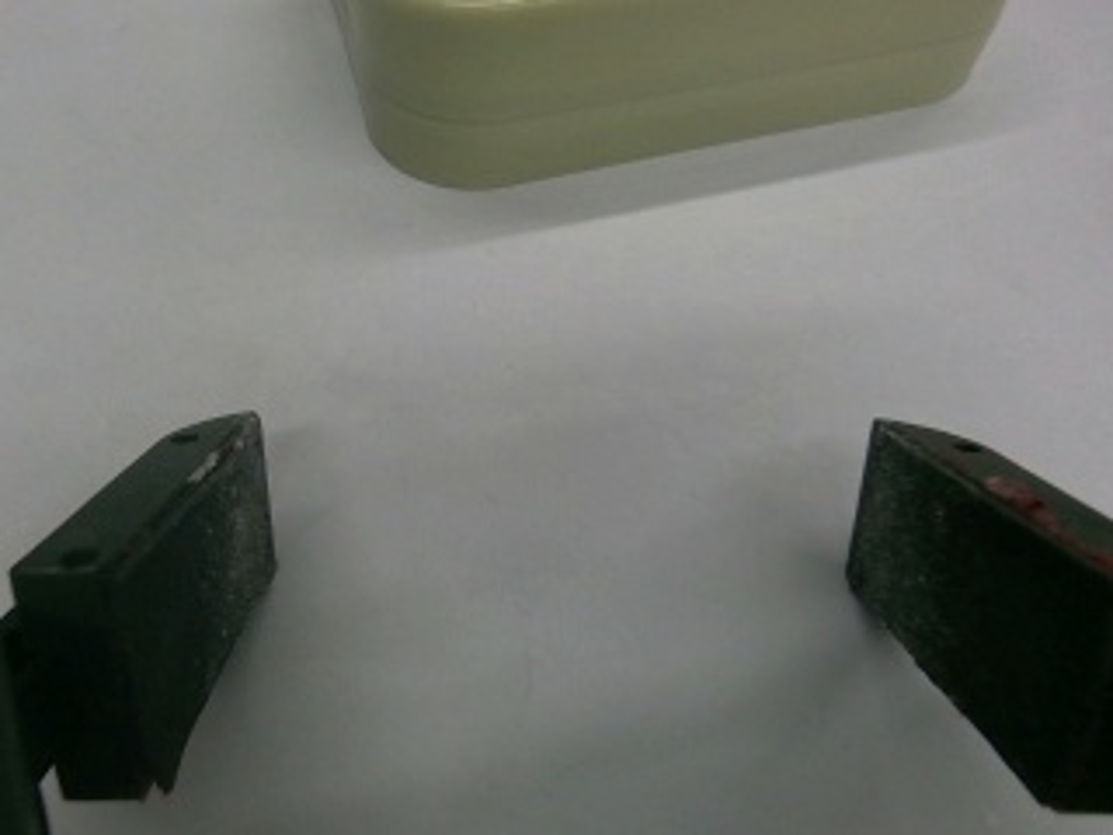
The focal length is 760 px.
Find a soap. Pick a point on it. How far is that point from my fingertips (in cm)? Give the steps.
Where the fingertips would meet: pixel (555, 461), depth ≈ 11.2 cm
Soap: pixel (519, 92), depth ≈ 11.9 cm
Ahead = object depth − fingertip depth = 11.9 − 11.2 = 0.7 cm
Right of the fingertips ≈ -0.5 cm
Down from the fingertips ≈ -5.8 cm
Straight-line distance = √(ahead² + right² + down²) = √(0.7² + (-0.5)² + (-5.8)²) = 5.9 cm
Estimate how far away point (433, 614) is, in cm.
9.7
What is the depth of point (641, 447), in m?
0.109
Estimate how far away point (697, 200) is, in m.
0.132
